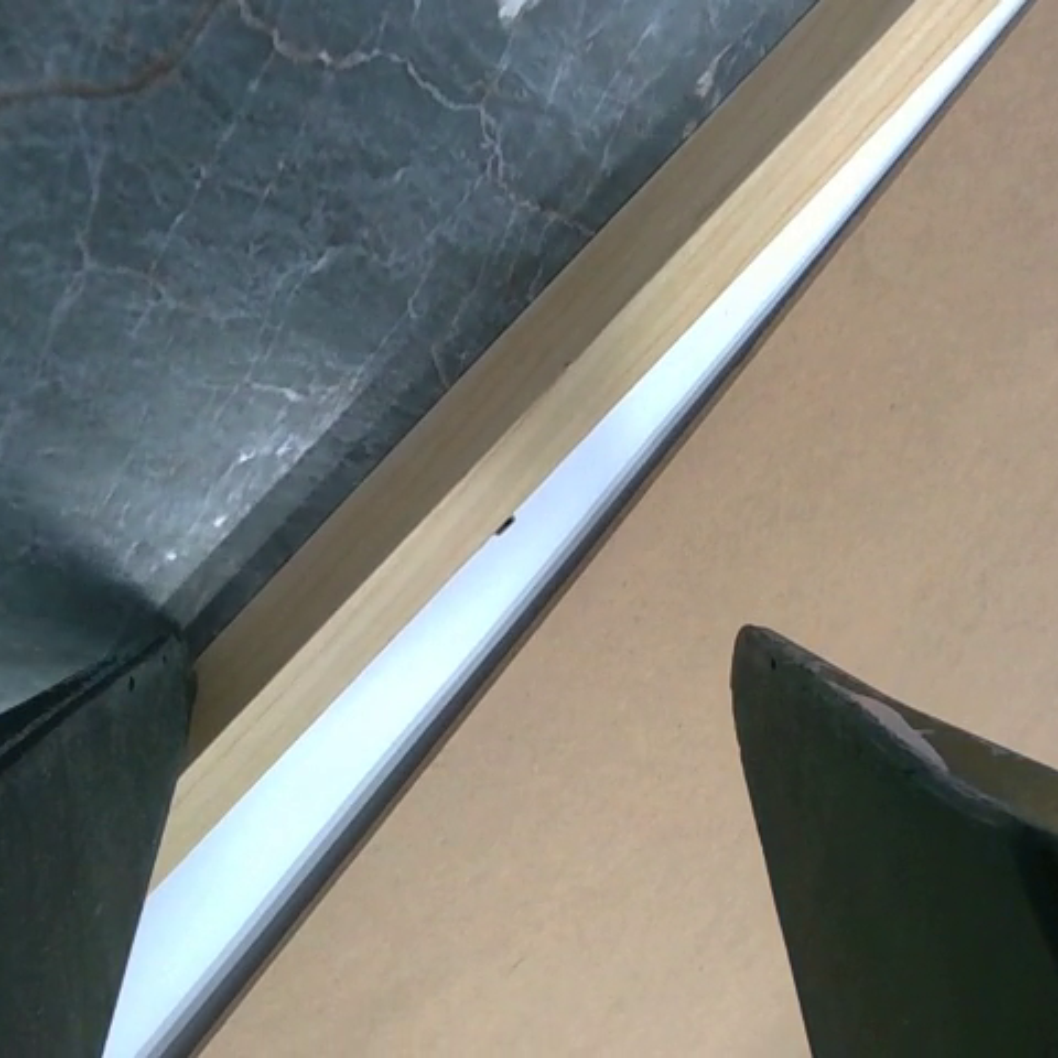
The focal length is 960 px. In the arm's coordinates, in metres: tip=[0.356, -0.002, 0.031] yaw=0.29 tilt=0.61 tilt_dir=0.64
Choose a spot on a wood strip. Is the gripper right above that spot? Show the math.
Wood strip: pixel (609, 318)
Going straight down, the gripper lands at: (415, 610)
Offset right in the picture ≈ 0.039 m
Offset up in the picture ≈ 0.040 m
Picture right, in the arm's axes = (cos(yaw), sin(yaw)) = (cos(0.29), sin(0.29)) = (0.958, 0.286)
Picture up, in the arm's axes = (-sin(yaw), cos(yaw)) = (-0.286, 0.958)
Move = offset right × picture right + offset up × picture up = 0.039 × (0.958, 0.286) + 0.040 × (-0.286, 0.958) = (0.026, 0.049) m
Target = tip + move = (0.356, -0.002) + (0.026, 0.049) = (0.382, 0.047) m
Length of the move = √(0.026² + 0.049²) = 0.055 m
Lined up (within 0.02 m)? 0.055 ≥ 0.02, so no
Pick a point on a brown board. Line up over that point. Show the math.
Brown board: pixel (933, 497)
Going straight down, the gripper lands at: (415, 610)
Offset right in the picture ≈ 0.154 m
Offset up in the picture ≈ -0.041 m (measured in the arm's xy plane; from this camera angle, the point appears above the landing spot)
Picture right, in the arm's axes = (cos(yaw), sin(yaw)) = (cos(0.29), sin(0.29)) = (0.958, 0.286)
Picture up, in the arm's axes = (-sin(yaw), cos(yaw)) = (-0.286, 0.958)
Move = offset right × picture right + offset up × picture up = 0.154 × (0.958, 0.286) + (-0.041) × (-0.286, 0.958) = (0.159, 0.005) m
Target = tip + move = (0.356, -0.002) + (0.159, 0.005) = (0.515, 0.003) m
Length of the move = √(0.159² + 0.005²) = 0.159 m
Lined up before the move (within 0.02 m)? 0.159 ≥ 0.02, so no
